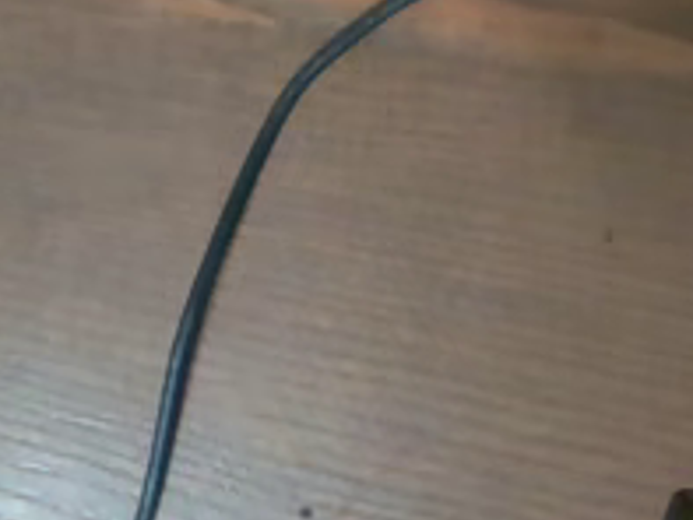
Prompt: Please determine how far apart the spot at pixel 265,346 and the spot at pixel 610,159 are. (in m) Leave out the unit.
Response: 0.104

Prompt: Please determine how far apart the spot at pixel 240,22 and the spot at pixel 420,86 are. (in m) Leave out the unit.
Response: 0.054

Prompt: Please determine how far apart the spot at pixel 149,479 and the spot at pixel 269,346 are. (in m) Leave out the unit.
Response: 0.051

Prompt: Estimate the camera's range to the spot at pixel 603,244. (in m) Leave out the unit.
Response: 0.328

